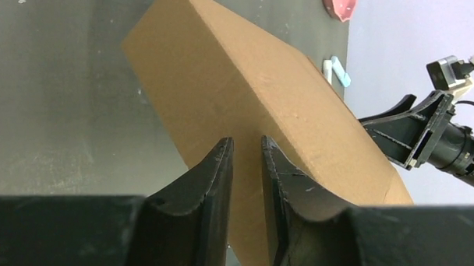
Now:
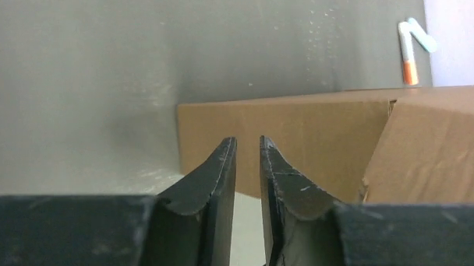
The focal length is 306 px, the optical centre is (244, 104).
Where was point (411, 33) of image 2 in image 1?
[332, 68]
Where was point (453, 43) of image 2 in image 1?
[363, 82]
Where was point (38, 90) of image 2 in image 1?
out of view
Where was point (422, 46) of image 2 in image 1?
[339, 80]
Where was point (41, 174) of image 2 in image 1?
out of view
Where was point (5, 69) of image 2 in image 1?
out of view
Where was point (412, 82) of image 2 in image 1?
hidden
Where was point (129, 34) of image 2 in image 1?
[61, 60]
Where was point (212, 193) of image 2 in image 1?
on the gripper
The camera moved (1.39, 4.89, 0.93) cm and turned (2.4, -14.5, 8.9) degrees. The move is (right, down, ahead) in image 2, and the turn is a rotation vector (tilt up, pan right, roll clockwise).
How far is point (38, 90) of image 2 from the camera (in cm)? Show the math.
Same point in image 1: out of view, so can't triangulate
Depth: about 19.6 cm
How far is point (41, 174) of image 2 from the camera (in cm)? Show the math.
Same point in image 1: out of view, so can't triangulate
Depth: about 19.6 cm
